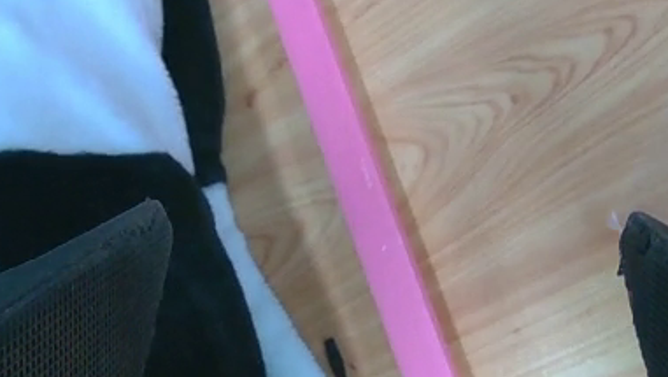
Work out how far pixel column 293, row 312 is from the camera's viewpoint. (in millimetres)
About 352 millimetres from the camera.
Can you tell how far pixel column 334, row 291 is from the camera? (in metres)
Close to 0.344 metres.
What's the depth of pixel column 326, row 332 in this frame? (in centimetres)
Its depth is about 34.6 centimetres.
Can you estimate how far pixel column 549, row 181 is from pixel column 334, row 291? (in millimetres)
Best guess: 108 millimetres.
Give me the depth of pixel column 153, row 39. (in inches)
It's about 12.4 inches away.
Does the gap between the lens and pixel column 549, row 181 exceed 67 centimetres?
no
